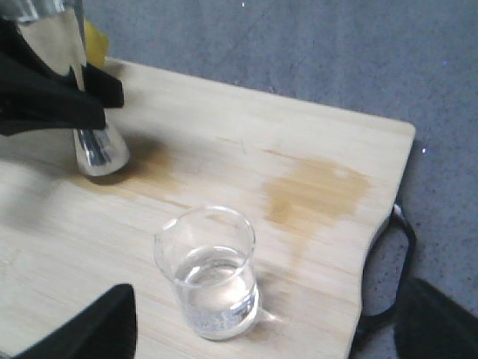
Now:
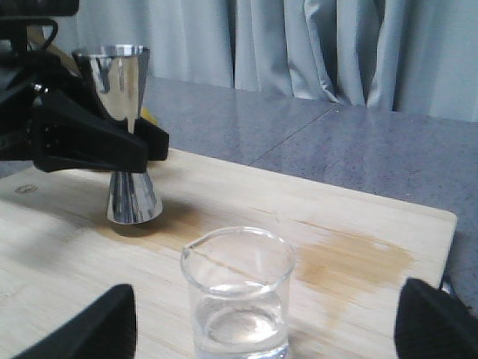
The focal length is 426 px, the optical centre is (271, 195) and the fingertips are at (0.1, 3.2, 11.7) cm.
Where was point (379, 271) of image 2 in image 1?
[339, 202]
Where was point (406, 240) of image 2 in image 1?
[364, 163]
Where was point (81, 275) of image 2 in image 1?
[67, 234]
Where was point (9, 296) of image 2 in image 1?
[7, 264]
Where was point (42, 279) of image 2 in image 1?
[32, 242]
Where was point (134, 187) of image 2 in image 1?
[98, 139]
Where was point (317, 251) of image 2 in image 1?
[282, 186]
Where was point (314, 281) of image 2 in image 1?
[280, 220]
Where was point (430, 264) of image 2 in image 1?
[385, 189]
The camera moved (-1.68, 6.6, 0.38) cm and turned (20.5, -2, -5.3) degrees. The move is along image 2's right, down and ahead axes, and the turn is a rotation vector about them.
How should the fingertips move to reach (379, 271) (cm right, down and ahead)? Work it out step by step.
Match in image 1: (339, 202)
Lens distortion: small
Corrected for the turn = (339, 202) rotated by (-20.5, 2, 5.3) degrees = (352, 371)
Shift in y = 371 - 271 = 100 px
Pixels from centre = 371 - 195 = 176 px
Depth = (focal length * move down - pixels from centre * move ahead) / shift = (426 * 6.6 - 176 * 0.38) / 100 = (2811.6 - 66.88) / 100 = 2744.72 / 100 = 27.4 cm
Right of the camera = (x - centre x) * depth / focal length = (379 - 271) * 27.4 / 426 = 6.9 cm
Down from the camera = (y - centre y) * depth / focal length = (271 - 195) * 27.4 / 426 = 4.9 cm
From the fingertips = (right, down, depth) - fingertips = (6.9, 4.9, 27.4) - (0.1, 3.2, 11.7) = (6.8, 1.7, 15.7) cm
Is that point where the fingertips would close? no
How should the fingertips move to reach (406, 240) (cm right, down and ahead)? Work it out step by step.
Match in image 1: (364, 163)
Lens distortion: small
Corrected for the turn = (364, 163) rotated by (-20.5, 2, 5.3) degrees = (379, 329)
Shift in y = 329 - 240 = 89 px
Pixels from centre = 329 - 195 = 134 px
Depth = (focal length * move down - pixels from centre * move ahead) / shift = (426 * 6.6 - 134 * 0.38) / 89 = (2811.6 - 50.92) / 89 = 2760.68 / 89 = 31.0 cm
Right of the camera = (x - centre x) * depth / focal length = (406 - 271) * 31.0 / 426 = 9.8 cm
Down from the camera = (y - centre y) * depth / focal length = (240 - 195) * 31.0 / 426 = 3.3 cm
From the fingertips = (right, down, depth) - fingertips = (9.8, 3.3, 31.0) - (0.1, 3.2, 11.7) = (9.7, 0.1, 19.3) cm
Is that point where the fingertips would close? no
